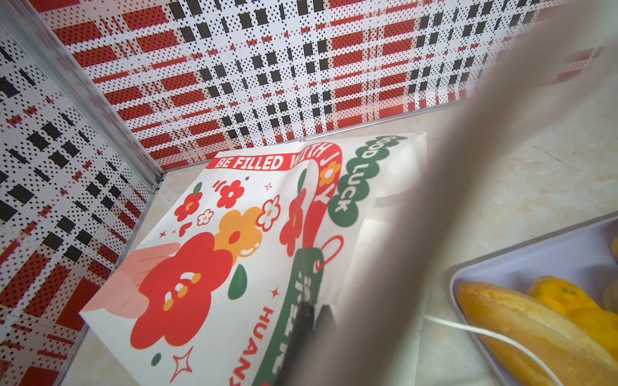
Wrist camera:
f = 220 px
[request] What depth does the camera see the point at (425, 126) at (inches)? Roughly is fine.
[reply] About 20 in from the camera.
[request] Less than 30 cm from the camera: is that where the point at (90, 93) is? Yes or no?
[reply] No
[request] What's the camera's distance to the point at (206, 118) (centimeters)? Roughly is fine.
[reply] It's 51 cm away.
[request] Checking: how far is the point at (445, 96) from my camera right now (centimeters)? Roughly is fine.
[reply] Depth: 60 cm.
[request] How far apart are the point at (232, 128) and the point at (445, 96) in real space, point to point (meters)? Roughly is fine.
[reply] Close to 0.58 m.
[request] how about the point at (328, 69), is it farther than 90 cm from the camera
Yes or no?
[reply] No
